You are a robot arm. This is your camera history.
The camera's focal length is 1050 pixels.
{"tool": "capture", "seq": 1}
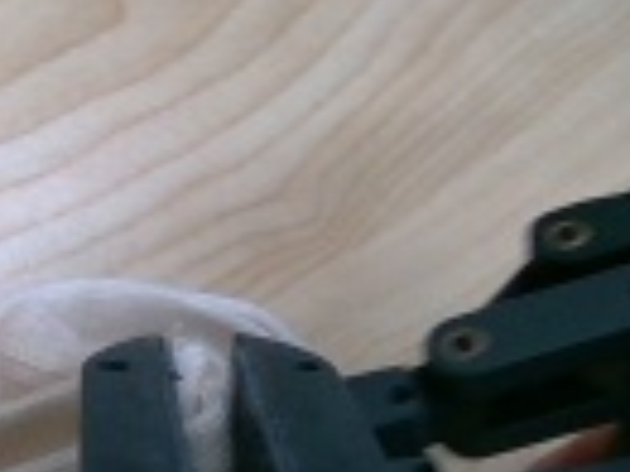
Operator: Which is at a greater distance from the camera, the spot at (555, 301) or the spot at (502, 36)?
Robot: the spot at (502, 36)
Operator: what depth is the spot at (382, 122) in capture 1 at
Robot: 10.5 inches
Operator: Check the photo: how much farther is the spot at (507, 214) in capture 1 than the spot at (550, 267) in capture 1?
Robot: 4.8 inches
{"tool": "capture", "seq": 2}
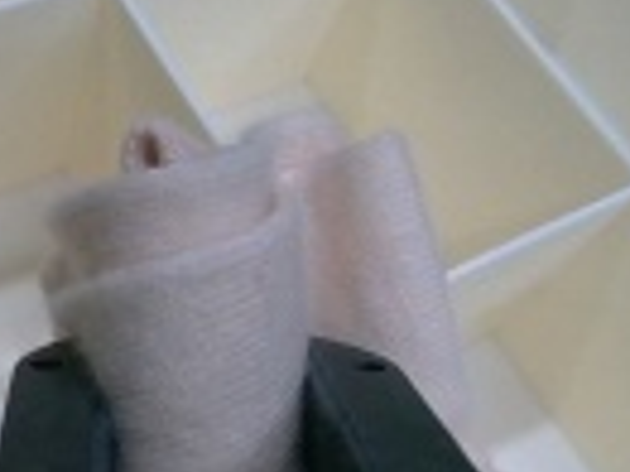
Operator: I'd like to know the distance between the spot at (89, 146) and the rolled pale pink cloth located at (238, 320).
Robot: 3.7 inches
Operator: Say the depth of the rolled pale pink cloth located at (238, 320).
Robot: 3.5 inches
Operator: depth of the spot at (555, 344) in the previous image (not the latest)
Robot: 5.3 inches
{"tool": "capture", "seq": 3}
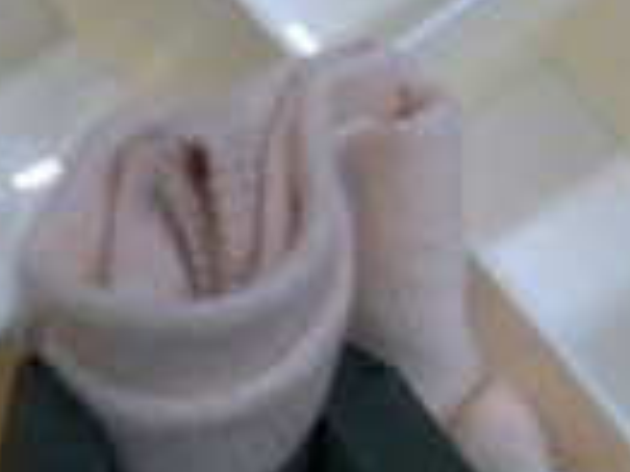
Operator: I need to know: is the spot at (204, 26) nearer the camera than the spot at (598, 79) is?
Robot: yes
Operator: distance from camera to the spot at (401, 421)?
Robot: 3.6 inches
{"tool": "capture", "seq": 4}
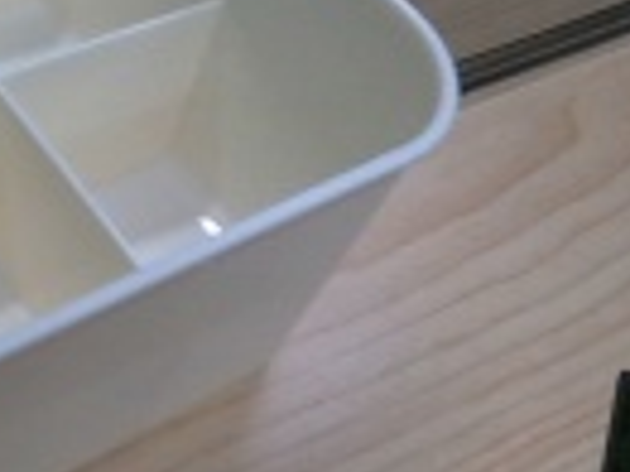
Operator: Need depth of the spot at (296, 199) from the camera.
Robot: 6.4 inches
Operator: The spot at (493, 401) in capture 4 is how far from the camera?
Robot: 9.9 inches
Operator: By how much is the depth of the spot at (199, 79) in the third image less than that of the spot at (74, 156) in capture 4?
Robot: 3.8 inches
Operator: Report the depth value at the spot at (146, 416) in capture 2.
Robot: 3.5 inches
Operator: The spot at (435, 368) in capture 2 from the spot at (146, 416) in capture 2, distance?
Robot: 1.3 inches
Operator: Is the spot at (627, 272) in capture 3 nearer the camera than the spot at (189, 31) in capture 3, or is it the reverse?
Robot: the spot at (189, 31) in capture 3
